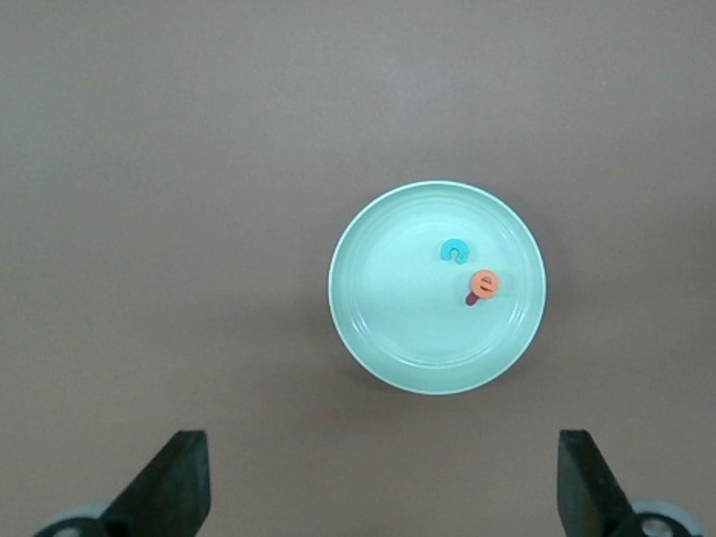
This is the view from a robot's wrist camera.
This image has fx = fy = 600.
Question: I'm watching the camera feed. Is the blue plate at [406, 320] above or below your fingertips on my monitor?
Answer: Above.

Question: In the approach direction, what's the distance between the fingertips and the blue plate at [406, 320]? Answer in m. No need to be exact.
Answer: Around 0.39 m.

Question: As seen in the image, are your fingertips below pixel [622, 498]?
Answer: No.

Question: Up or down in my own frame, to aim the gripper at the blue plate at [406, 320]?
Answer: Down.

